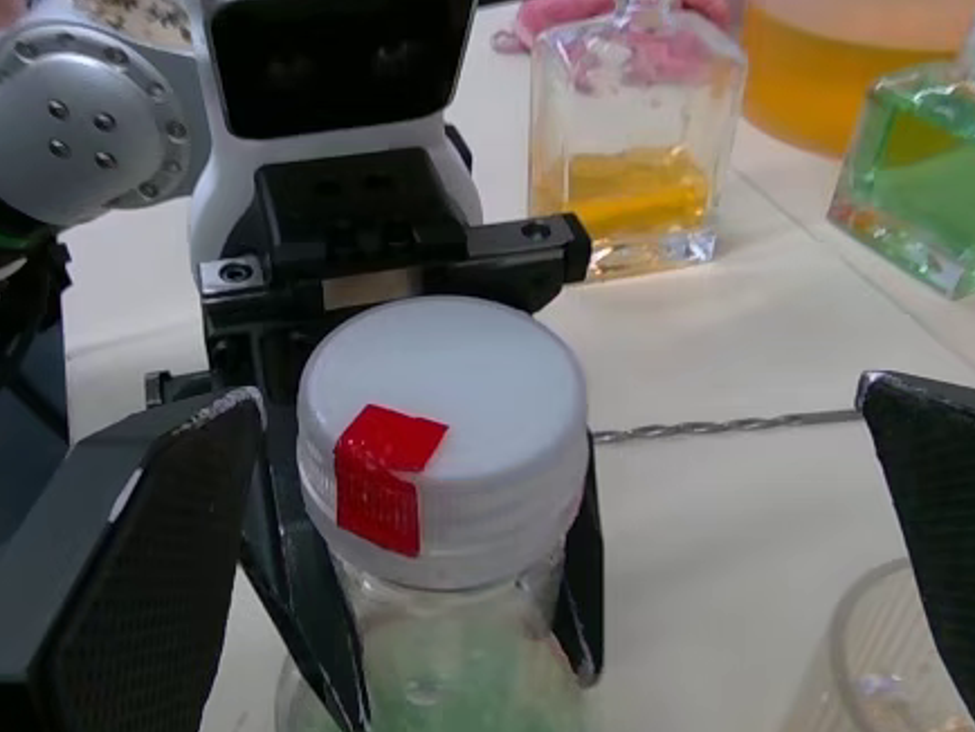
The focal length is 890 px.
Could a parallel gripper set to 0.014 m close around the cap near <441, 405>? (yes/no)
No.

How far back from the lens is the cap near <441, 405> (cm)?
Estimated at 10.1 cm.

